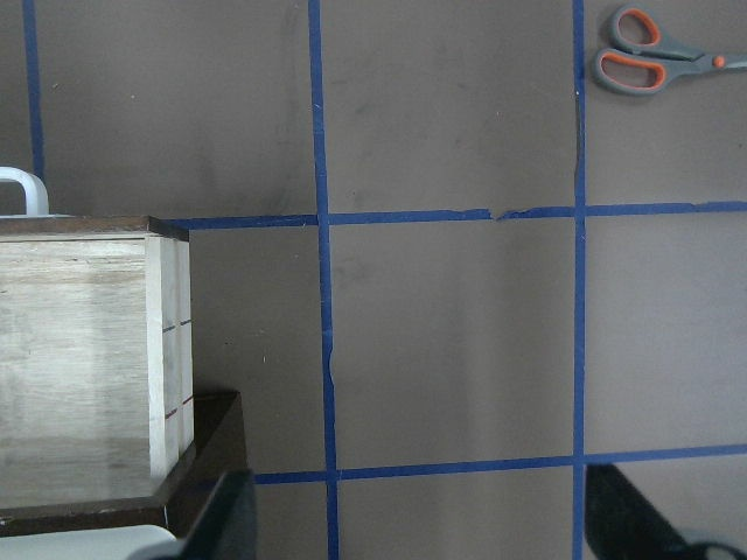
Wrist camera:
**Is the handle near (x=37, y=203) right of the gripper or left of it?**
Easy: left.

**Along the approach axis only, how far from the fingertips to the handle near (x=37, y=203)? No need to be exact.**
About 0.17 m along the axis.

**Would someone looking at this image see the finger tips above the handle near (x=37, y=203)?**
No.

